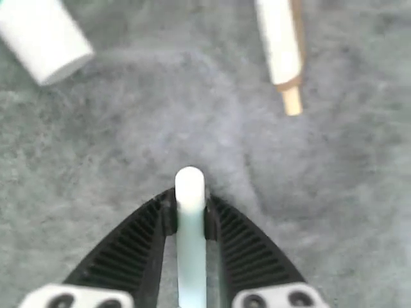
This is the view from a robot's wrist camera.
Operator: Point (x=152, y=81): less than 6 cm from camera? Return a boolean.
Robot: false
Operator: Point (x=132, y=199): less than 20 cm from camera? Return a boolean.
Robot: true
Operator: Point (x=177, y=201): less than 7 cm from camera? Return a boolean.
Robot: false
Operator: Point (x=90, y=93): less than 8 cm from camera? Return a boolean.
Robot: false
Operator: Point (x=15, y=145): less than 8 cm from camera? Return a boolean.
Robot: false
